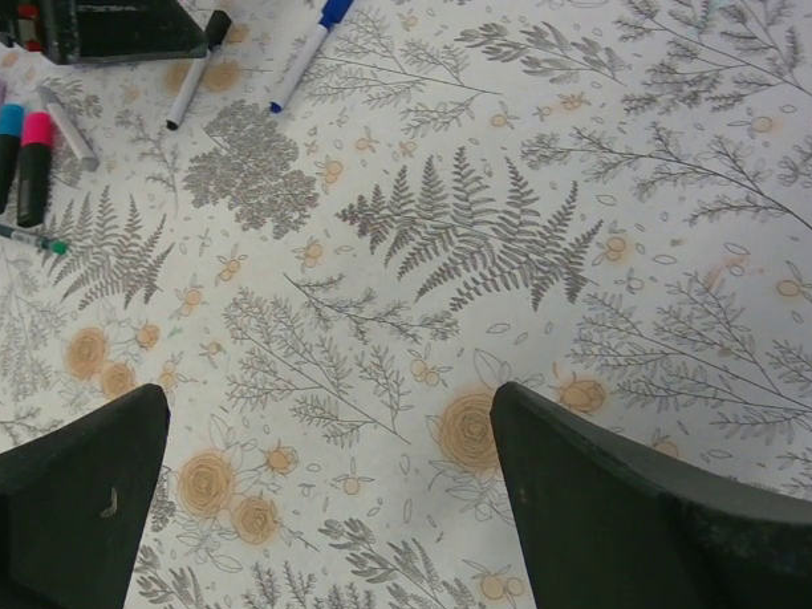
Operator: Where is the white pen at <320, 27> left-right relative to the gripper fingers, and how far, in inches?
Robot: 0.3 inches left
Operator: if the hand moves 9 inches straight ahead, does it still fall short of the white pen at <320, 27>
A. Yes
B. No
Robot: A. Yes
